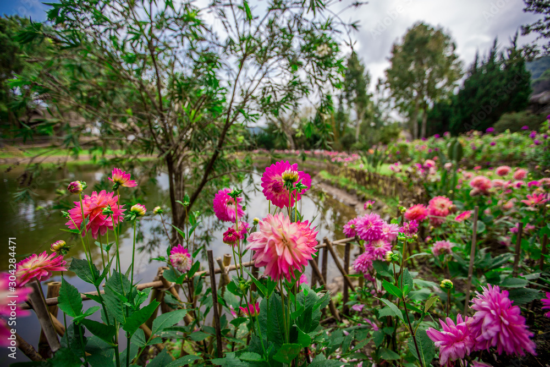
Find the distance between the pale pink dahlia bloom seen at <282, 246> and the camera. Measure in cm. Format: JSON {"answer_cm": 60.2}
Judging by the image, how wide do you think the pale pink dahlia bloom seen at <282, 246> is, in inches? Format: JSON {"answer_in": 5.9}
